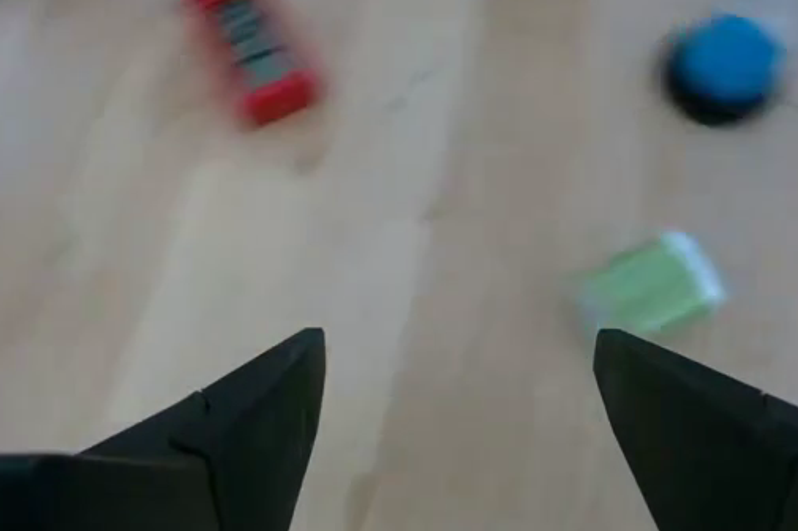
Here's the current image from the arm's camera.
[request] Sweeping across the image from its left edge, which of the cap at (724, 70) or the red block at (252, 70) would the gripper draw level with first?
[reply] the red block
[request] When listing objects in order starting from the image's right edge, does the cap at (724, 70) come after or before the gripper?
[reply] before
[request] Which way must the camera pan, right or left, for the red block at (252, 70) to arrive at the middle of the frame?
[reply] left
